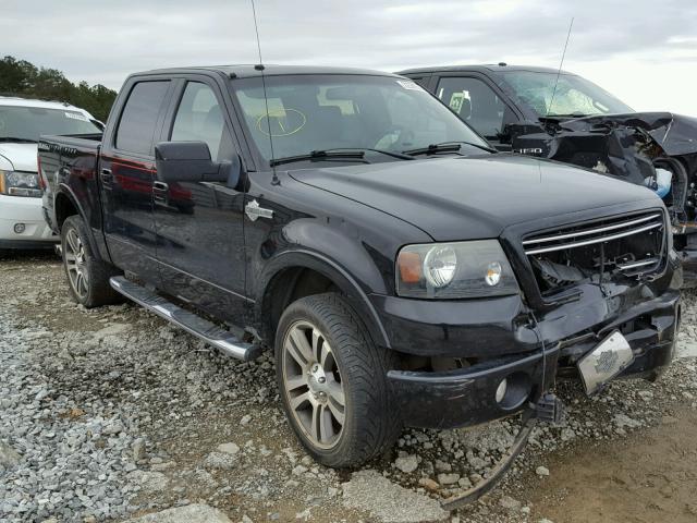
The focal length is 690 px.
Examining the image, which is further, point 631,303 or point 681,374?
point 681,374

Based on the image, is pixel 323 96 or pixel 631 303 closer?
pixel 631 303

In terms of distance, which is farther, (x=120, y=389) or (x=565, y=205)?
(x=120, y=389)

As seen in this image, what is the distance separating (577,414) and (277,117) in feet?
7.42

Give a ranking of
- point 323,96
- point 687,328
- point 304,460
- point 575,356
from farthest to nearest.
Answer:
point 687,328 > point 323,96 > point 304,460 > point 575,356

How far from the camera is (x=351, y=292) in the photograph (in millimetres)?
2773

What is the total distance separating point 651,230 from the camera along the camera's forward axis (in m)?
3.28

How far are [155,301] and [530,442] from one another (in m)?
2.58

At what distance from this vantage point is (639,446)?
131 inches

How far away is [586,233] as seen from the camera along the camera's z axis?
9.32ft

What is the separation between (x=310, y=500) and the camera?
9.62ft

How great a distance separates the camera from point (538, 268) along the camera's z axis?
2711 millimetres

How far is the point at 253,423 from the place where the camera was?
3.63 m

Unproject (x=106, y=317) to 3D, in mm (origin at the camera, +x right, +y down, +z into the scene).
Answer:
(-1960, 454, 5547)

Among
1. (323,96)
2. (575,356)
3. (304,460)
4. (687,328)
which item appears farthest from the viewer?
(687,328)

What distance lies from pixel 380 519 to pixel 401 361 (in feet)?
2.12

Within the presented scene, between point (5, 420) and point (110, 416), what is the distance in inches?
21.3

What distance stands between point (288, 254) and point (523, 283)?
3.49 feet

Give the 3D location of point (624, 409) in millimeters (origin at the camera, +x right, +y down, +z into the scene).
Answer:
(1488, 795, 3695)

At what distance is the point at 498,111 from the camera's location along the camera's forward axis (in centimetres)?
649

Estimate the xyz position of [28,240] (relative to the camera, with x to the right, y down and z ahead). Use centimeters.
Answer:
(-343, -23, 736)

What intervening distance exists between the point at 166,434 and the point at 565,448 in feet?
6.58

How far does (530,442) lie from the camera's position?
334 centimetres
